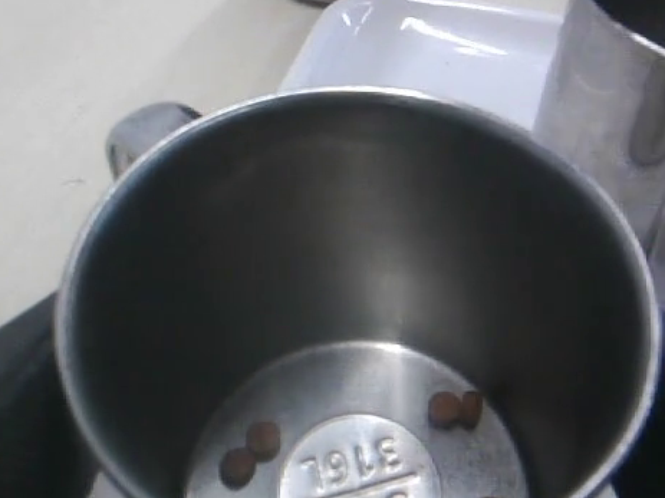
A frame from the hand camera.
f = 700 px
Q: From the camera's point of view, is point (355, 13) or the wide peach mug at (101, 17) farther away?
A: not found
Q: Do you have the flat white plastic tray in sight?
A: yes
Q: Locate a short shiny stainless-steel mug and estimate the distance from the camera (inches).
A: (358, 299), 4.3 in
